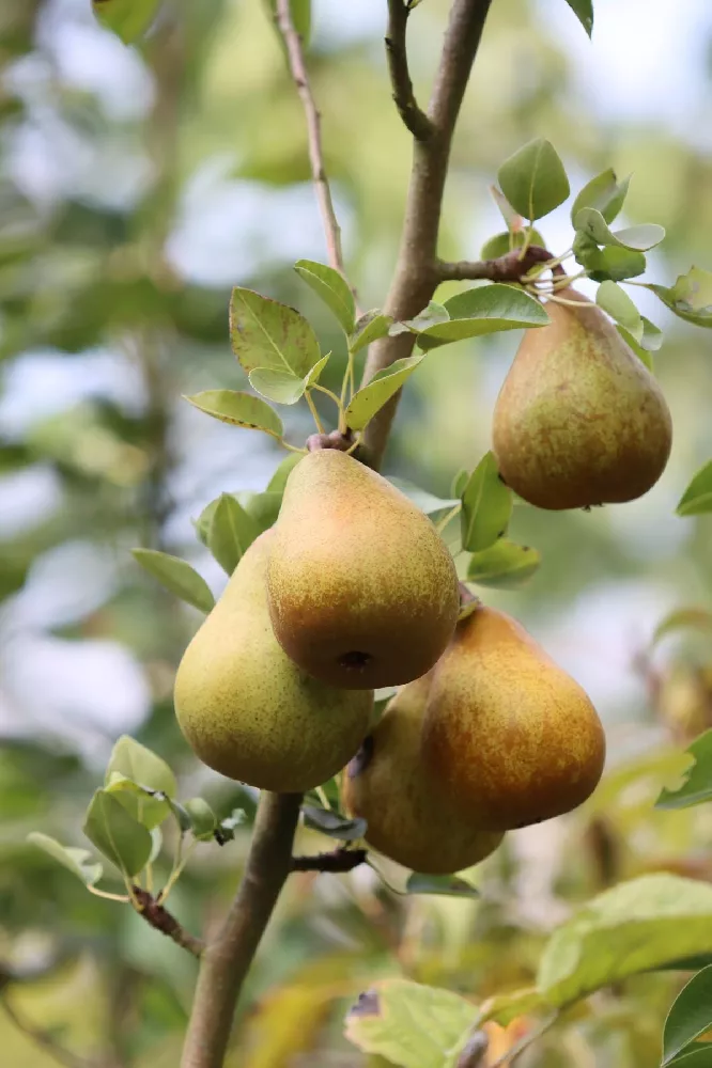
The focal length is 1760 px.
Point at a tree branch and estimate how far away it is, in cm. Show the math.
Pixel: (166, 922)
Edges: (133, 889), (201, 954)
Span in the image = √((201 − 133)² + (954 − 889)²) = 94 px
True span ≈ 3.7 cm
Depth = focal length × true span / span in the image = 1760 × 3.7 / 94 = 69.3 cm
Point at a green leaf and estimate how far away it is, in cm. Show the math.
Pixel: (484, 314)
Edges: (418, 334), (538, 301)
Span in the image = √((538 − 418)² + (334 − 301)²) = 124 px
True span ≈ 4.4 cm
Depth = focal length × true span / span in the image = 1760 × 4.4 / 124 = 62.5 cm
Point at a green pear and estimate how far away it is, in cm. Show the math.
Pixel: (261, 694)
Edges: (216, 605), (310, 788)
Span in the image = √((310 − 216)² + (788 − 605)²) = 206 px
True span ≈ 7.3 cm
Depth = focal length × true span / span in the image = 1760 × 7.3 / 206 = 62.4 cm
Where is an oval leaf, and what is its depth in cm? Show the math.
Pixel: (484, 506)
Edges: (478, 551), (491, 453)
Span in the image = √((491 − 478)² + (551 − 453)²) = 99 px
True span ≈ 3.9 cm
Depth = focal length × true span / span in the image = 1760 × 3.9 / 99 = 69.3 cm
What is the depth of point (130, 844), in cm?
68.7
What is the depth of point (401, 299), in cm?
67.8
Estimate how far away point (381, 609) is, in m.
0.58
